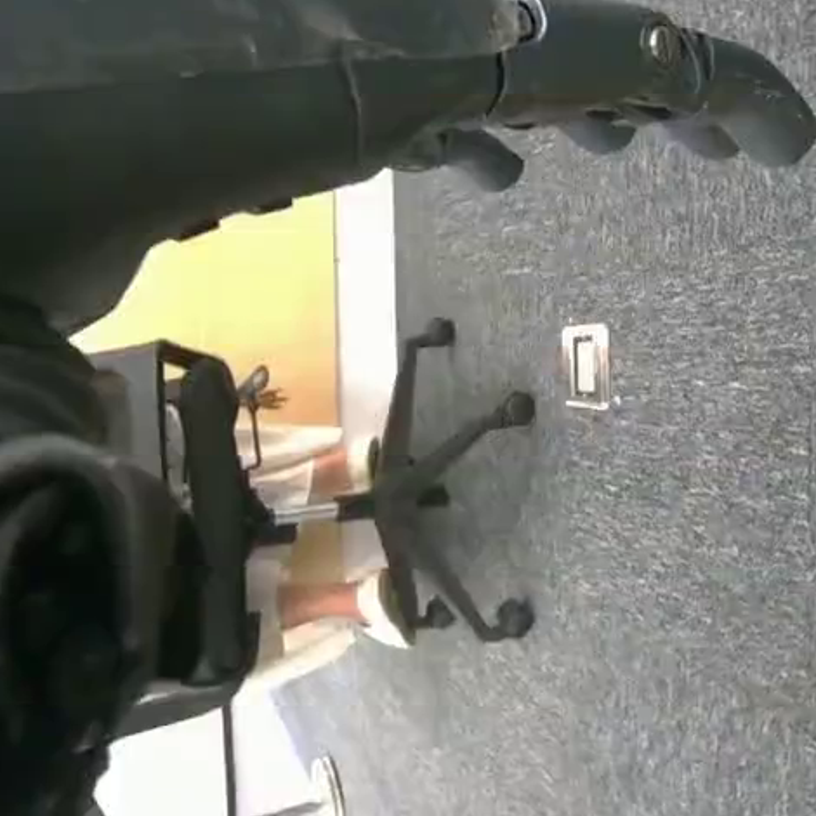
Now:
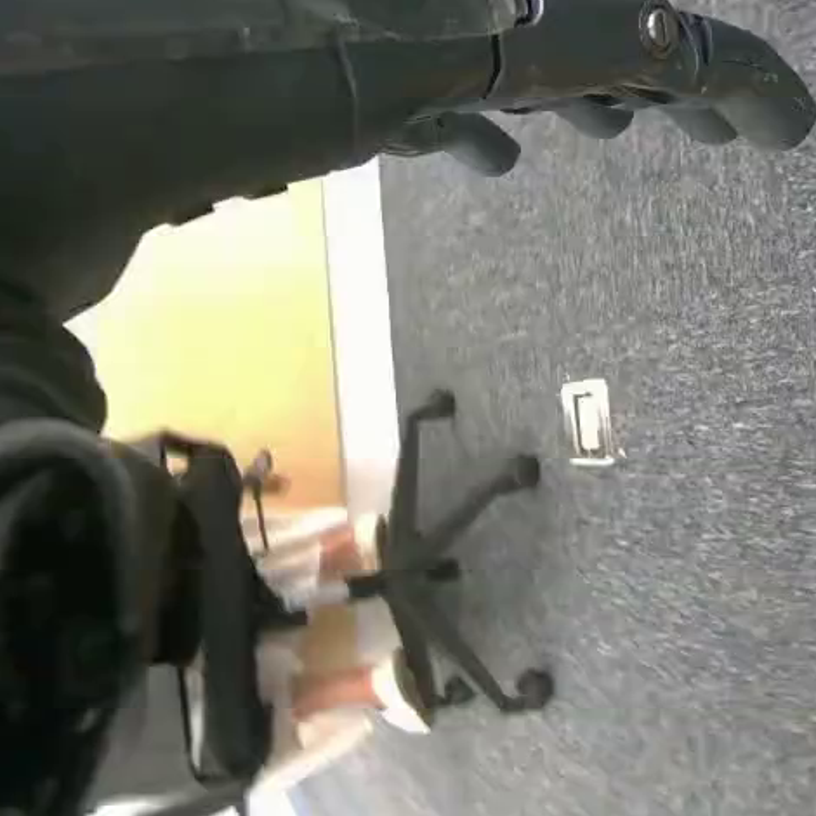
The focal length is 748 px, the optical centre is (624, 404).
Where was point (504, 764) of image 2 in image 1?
[479, 686]
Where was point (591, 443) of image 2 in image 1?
[587, 386]
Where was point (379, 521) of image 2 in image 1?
[372, 444]
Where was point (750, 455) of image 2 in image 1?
[745, 416]
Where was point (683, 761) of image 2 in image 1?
[651, 700]
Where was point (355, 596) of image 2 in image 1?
[344, 515]
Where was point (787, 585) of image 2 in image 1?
[768, 546]
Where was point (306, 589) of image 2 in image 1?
[297, 504]
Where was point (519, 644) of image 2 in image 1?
[503, 575]
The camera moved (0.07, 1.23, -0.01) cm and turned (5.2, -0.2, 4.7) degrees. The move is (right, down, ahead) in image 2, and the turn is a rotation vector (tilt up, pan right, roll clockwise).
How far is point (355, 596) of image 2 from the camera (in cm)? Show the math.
In image 1: (344, 515)
Lens distortion: small
Without the rotation = (344, 515) rotated by (-5.2, 0.2, -4.7) degrees = (355, 608)
Shift in y = 608 − 596 = 12 px
Pixels from centre = 608 − 404 = 204 px
Depth = (focal length × move down − pixels from centre × move ahead) / shift = (748 × 1.23 − 204 × (-0.01)) / 12 = (920.04 − (-2.04)) / 12 = 922.08 / 12 = 76.8 cm
